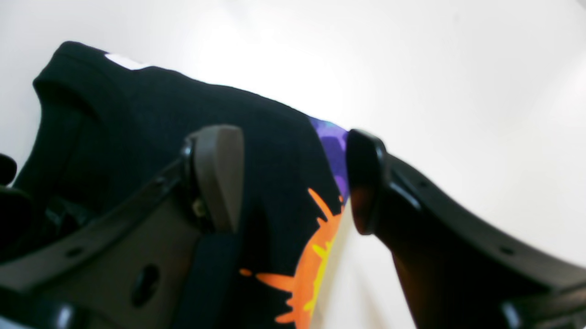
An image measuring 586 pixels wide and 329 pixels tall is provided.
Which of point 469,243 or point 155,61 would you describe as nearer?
point 469,243

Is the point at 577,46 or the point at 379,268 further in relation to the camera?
the point at 577,46

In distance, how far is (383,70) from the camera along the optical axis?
0.238 metres

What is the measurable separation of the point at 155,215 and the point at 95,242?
15 mm

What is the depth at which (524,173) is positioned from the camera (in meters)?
0.215

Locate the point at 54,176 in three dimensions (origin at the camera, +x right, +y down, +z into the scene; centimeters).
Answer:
(-16.3, 0.8, 16.9)

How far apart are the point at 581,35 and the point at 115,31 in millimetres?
489

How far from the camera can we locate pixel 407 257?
7.5 centimetres

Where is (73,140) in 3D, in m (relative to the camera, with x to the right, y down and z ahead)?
(-0.156, -0.017, 0.176)

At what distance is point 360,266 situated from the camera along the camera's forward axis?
189 millimetres

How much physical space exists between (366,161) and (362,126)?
5.38 inches

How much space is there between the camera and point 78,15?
240mm

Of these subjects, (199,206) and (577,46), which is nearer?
(199,206)

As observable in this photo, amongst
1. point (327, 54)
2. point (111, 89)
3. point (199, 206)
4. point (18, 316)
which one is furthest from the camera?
point (327, 54)

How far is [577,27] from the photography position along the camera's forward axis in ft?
0.894

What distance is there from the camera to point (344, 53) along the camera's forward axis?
24.2 centimetres

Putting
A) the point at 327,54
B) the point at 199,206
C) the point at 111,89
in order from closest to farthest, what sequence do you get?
the point at 199,206, the point at 111,89, the point at 327,54

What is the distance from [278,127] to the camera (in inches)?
7.90

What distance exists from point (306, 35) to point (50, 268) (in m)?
0.255

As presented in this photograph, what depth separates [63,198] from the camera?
0.167 metres

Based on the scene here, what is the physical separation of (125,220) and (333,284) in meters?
0.159

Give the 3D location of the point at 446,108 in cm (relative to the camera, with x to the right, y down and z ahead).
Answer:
(14.0, -5.2, 23.0)

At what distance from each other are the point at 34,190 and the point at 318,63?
0.782 ft
